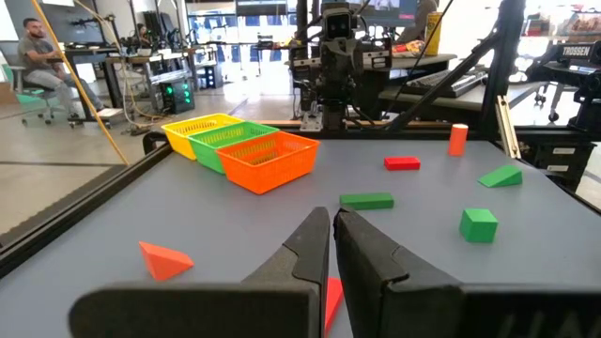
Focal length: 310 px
Prompt: Project the fingertip-to-green block located at 479,221 vector onto the approach axis: how long is it? [m] Just the number.
Response: 0.215

Prompt: The green block located at 479,221 — left of the gripper or not? Write 1 for yes and 0 for no.
Response: 0

